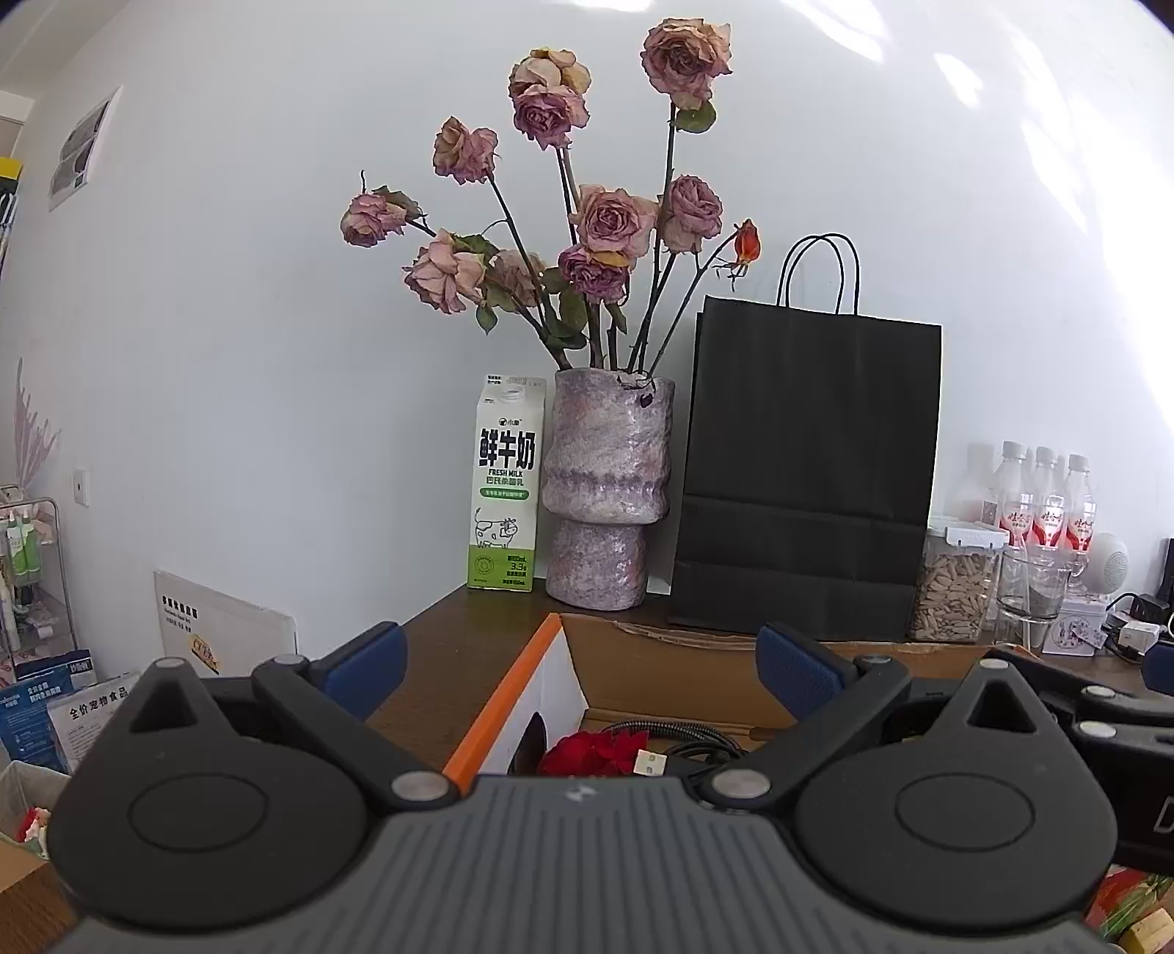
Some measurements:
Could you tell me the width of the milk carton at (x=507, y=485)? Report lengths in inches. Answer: about 2.8 inches
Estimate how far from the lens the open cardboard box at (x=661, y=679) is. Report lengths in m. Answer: about 0.326 metres
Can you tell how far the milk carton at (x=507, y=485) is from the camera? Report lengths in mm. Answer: about 574 millimetres
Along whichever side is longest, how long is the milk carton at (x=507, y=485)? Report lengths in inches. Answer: about 9.1 inches
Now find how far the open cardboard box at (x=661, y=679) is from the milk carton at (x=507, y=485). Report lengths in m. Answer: about 0.305 metres
